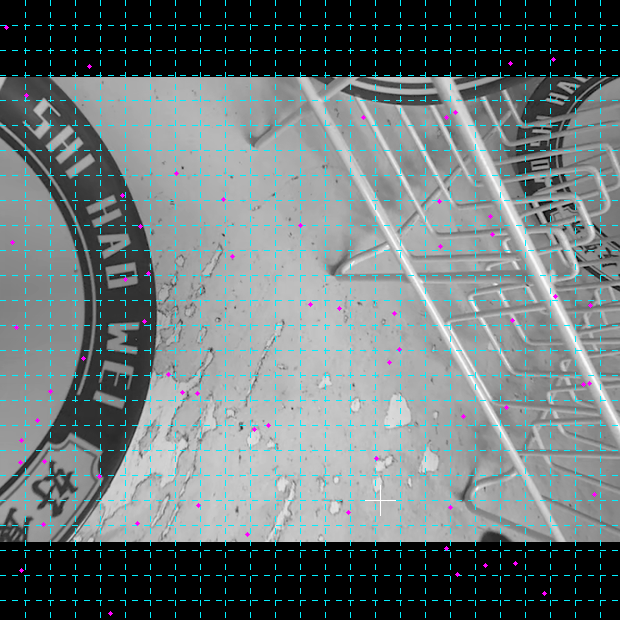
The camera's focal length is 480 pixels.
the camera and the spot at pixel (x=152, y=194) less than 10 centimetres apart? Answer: No.
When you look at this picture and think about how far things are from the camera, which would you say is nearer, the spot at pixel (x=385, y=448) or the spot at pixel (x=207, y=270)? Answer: Pretty sure it's the spot at pixel (x=207, y=270).
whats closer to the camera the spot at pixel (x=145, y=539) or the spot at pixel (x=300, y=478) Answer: The spot at pixel (x=145, y=539).
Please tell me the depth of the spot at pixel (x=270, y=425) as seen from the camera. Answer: Its depth is about 22.7 centimetres.
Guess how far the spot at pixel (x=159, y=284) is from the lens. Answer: The depth is 19.8 centimetres.
